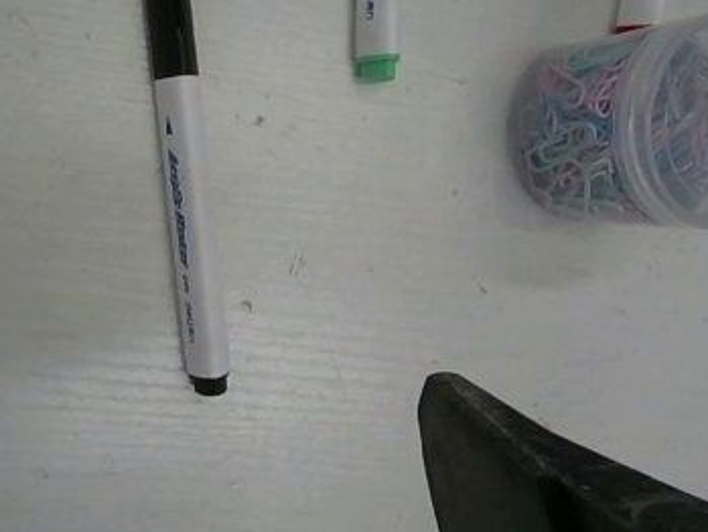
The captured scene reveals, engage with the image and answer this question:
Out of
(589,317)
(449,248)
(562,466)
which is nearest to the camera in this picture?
(562,466)

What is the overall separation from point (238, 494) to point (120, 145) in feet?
0.38

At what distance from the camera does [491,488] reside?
0.367 feet

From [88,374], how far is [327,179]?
9.3 centimetres

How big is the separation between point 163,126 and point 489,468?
0.15 m

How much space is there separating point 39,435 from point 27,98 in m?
0.10

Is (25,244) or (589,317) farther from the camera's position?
(589,317)

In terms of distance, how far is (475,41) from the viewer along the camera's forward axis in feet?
0.85

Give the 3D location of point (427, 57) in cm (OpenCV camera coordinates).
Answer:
(2.2, -6.4, 25.5)

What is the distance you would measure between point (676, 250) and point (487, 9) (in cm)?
11.4

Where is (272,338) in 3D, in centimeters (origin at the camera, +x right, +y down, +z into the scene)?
(-2.5, 2.2, 24.7)

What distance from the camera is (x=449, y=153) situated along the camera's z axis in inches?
10.33

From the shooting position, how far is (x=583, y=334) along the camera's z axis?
29.4 cm

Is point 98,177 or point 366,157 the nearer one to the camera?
point 98,177

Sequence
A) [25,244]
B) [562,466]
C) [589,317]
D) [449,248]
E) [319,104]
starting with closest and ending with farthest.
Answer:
[562,466] → [25,244] → [319,104] → [449,248] → [589,317]

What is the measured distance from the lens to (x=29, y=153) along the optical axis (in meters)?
0.21

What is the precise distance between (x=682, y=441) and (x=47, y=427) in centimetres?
23.5

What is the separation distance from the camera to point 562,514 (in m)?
0.09

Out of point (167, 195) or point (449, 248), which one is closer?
point (167, 195)

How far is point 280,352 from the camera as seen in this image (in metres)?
0.25

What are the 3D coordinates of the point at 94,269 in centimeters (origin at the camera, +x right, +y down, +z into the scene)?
(-7.4, 0.1, 22.1)

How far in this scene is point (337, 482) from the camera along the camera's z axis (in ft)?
0.86

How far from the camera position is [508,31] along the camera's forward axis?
10.42 inches
